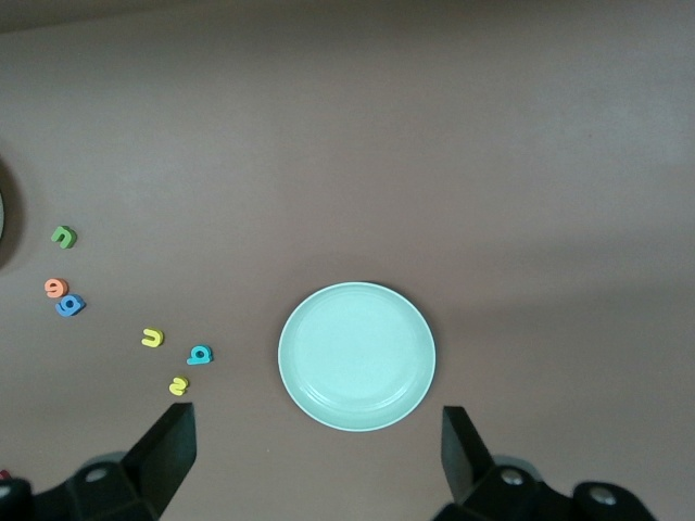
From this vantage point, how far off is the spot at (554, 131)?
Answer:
49.4 centimeters
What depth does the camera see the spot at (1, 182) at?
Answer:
54.1 centimeters
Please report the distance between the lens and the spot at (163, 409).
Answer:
57.9 centimeters
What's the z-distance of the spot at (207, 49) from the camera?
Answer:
50.2 centimeters
